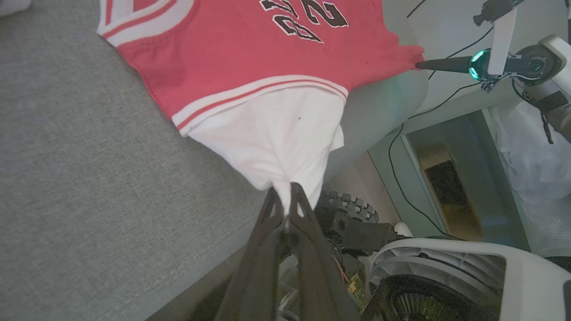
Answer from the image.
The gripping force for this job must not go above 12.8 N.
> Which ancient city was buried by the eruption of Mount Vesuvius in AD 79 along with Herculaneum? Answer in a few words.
Pompeii
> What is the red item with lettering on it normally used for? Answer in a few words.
Wearing as clothing
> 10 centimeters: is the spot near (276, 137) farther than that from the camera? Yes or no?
Yes.
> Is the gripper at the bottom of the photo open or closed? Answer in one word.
Closed
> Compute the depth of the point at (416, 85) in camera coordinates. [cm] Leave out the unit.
52
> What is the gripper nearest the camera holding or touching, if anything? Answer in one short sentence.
It is pinching a piece of white fabric.
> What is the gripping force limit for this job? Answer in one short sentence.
The gripping force limit is 12.8 N.
